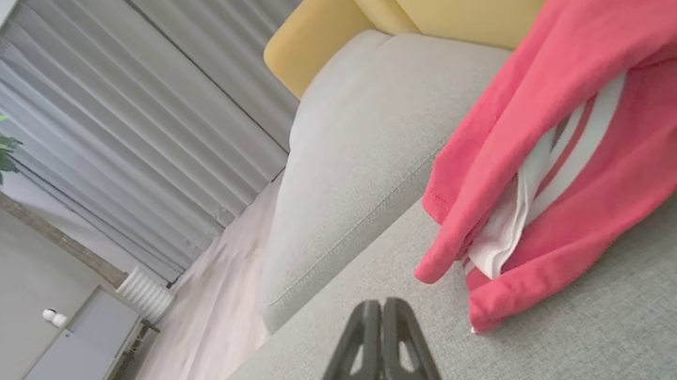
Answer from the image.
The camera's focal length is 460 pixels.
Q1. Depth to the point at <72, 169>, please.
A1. Around 395.6 centimeters.

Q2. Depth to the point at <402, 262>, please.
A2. Around 35.1 centimeters.

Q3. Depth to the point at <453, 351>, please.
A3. Around 23.2 centimeters.

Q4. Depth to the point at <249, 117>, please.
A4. Around 390.8 centimeters.

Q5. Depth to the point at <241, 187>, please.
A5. Around 406.8 centimeters.

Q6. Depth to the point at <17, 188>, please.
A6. Around 374.4 centimeters.

